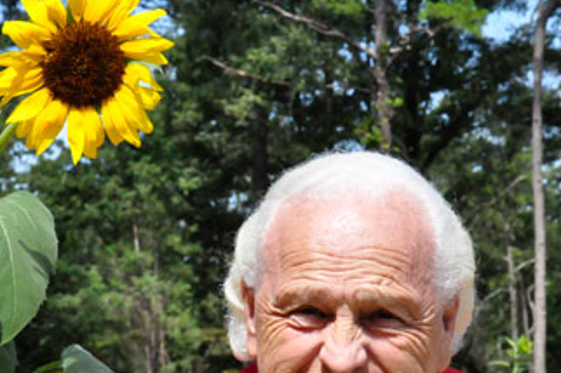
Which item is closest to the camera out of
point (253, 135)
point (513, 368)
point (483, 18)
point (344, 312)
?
point (344, 312)

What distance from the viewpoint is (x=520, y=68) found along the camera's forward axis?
81.7ft

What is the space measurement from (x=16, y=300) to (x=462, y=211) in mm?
26558

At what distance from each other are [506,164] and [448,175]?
149 cm

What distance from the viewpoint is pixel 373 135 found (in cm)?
1859

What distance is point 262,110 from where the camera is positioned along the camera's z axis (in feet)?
74.2

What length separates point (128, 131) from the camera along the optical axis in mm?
1927

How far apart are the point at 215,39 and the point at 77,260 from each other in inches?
247

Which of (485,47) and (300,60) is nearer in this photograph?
(300,60)

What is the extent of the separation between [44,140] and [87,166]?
69.7 feet

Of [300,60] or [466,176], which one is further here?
[466,176]

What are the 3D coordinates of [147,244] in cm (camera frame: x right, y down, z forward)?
(-322, 141, 2411)

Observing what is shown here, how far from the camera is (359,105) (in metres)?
23.5

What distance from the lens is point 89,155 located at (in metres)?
1.89

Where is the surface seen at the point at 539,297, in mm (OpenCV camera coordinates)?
(5317, 2283, 20872)

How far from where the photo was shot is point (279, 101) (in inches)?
903

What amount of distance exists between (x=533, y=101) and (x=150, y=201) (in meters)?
8.91

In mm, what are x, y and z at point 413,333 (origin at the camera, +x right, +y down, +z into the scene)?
(235, 260, 1772)

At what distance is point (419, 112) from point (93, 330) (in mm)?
9465

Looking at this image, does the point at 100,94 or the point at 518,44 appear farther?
the point at 518,44

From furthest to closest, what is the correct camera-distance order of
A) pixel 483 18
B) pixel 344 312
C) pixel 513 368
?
pixel 483 18 > pixel 513 368 > pixel 344 312

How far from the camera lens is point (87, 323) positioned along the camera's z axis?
21639 millimetres

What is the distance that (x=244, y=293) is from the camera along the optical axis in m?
1.95
